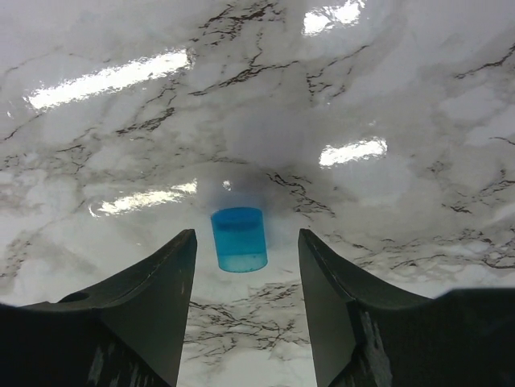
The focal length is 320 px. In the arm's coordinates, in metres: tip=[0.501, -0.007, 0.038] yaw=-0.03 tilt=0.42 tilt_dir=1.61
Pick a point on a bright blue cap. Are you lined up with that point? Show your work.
Bright blue cap: at (238, 230)
Where the gripper would land: (247, 230)
Gap right in the picture ≈ -0.004 m
Gap up in the picture ≈ 0.001 m
Picture right, in the arm's axes = (cos(yaw), sin(yaw)) = (cos(-0.03), sin(-0.03)) = (1.000, -0.030)
Picture up, in the arm's axes = (-sin(yaw), cos(yaw)) = (0.030, 1.000)
Move = gap right × picture right + gap up × picture up = -0.004 × (1.000, -0.030) + 0.001 × (0.030, 1.000) = (-0.004, 0.001) m
Target = tip + move = (0.501, -0.007) + (-0.004, 0.001) = (0.497, -0.006) m
Distance to move = √((-0.004)² + 0.001²) = 0.004 m
Lined up (within 0.02 m)? 0.004 < 0.02, so yes
